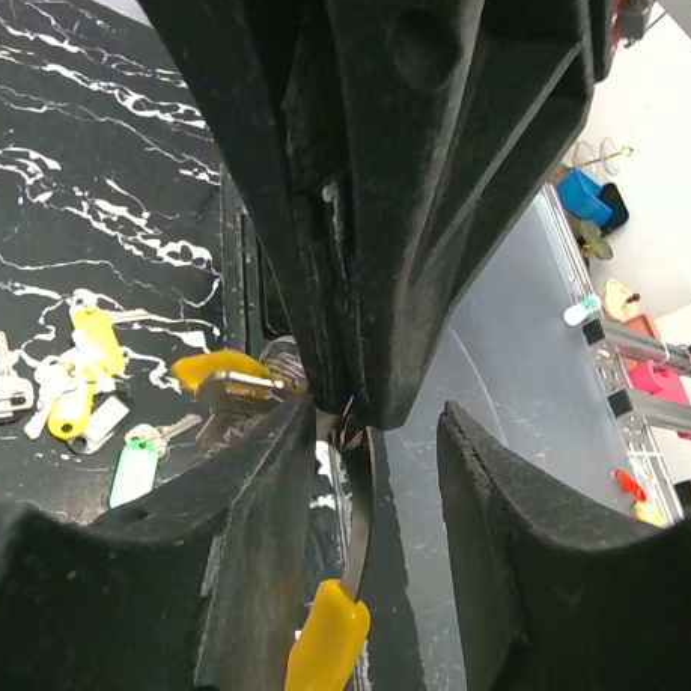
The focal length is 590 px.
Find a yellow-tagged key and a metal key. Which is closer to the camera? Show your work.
Yellow-tagged key: pixel (92, 321), depth ≈ 38.5 cm
Metal key: pixel (8, 393), depth ≈ 33.2 cm
Comparison: 33.2 < 38.5
Closer: metal key
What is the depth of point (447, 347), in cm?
61.2
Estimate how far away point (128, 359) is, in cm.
39.2
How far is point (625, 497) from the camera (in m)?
0.68
